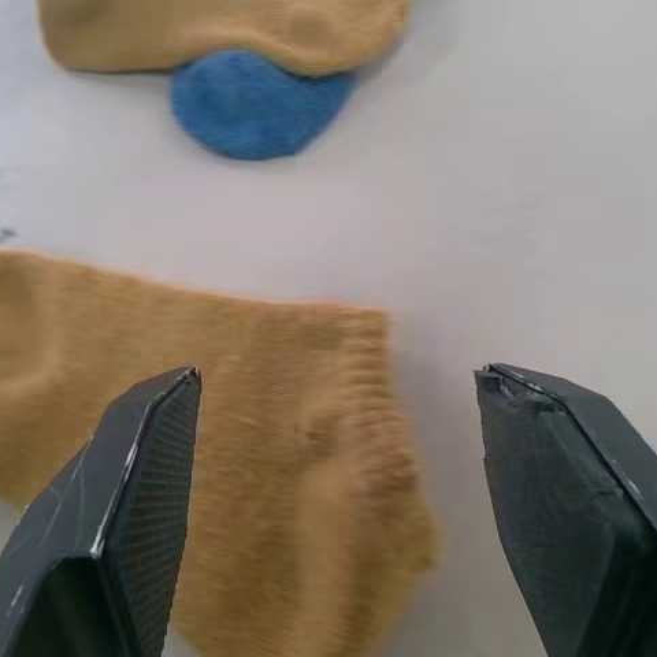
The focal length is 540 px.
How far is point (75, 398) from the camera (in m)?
0.144
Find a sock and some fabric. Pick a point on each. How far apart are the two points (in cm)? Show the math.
Sock: pixel (247, 108), depth ≈ 20.4 cm
Fabric: pixel (314, 37), depth ≈ 21.1 cm
Gap in the image plane ≈ 4.0 cm
Depth gap = 21.1 - 20.4 = 0.7 cm
Distance = √(gap in the image plane² + depth gap²) = √(4.0² + 0.7²) = 4.1 cm
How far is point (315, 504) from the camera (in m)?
0.120
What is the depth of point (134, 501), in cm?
6.5
